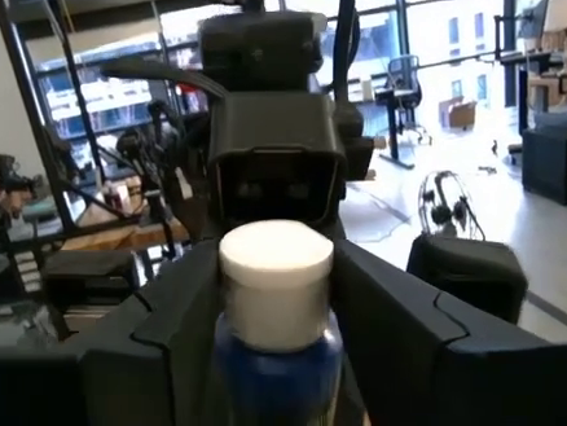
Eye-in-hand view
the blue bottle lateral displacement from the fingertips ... 2 mm to the left
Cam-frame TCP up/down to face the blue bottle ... down
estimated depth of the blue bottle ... 97 mm
